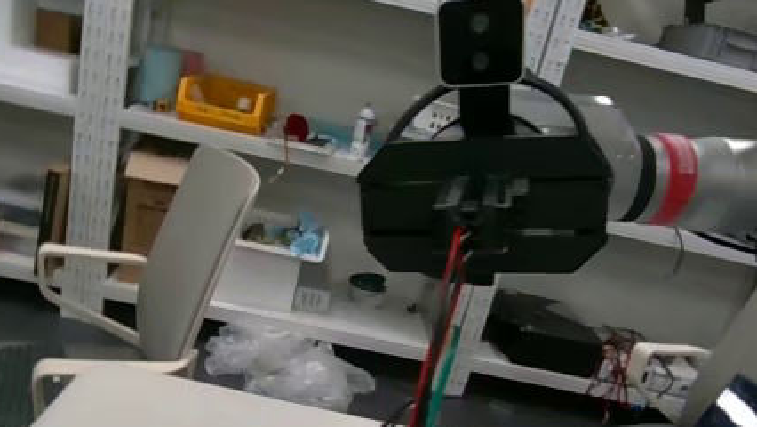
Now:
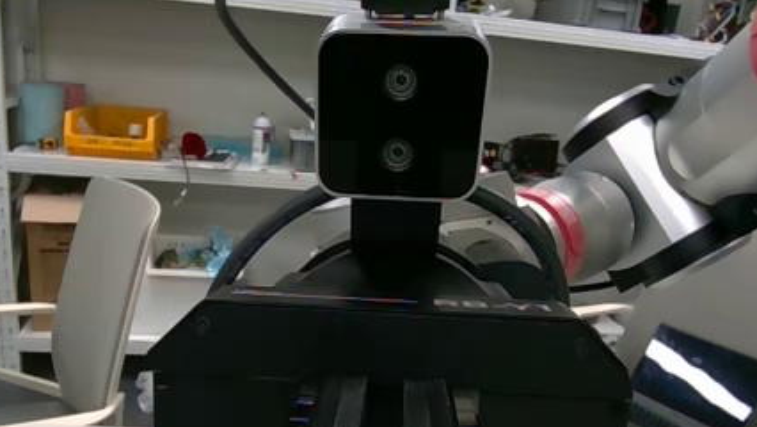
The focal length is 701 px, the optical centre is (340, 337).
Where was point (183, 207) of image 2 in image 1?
[278, 185]
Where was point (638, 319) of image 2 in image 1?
[714, 365]
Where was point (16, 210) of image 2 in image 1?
[121, 165]
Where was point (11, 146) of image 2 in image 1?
[127, 104]
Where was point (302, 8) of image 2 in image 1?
[421, 5]
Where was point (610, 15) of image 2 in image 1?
[740, 52]
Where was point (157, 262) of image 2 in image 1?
[244, 234]
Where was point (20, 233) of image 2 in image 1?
[121, 187]
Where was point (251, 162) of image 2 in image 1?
[349, 151]
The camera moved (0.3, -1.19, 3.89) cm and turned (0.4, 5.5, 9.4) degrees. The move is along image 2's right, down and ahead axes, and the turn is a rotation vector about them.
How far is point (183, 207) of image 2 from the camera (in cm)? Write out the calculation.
Same point in image 1: (278, 185)
Lens distortion: small
Without the rotation = (278, 185) rotated by (-0.4, -5.5, -9.4) degrees = (186, 206)
Parallax in x = 186 - 183 = 3 px, too small to triangulate
Estimated depth ~ 277.3 cm
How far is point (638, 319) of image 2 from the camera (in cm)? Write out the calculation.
Same point in image 1: (714, 365)
Lens distortion: small
Without the rotation = (714, 365) rotated by (-0.4, -5.5, -9.4) degrees = (632, 315)
Parallax in x = 632 - 638 = -6 px, too small to triangulate
Estimated depth ~ 181.3 cm
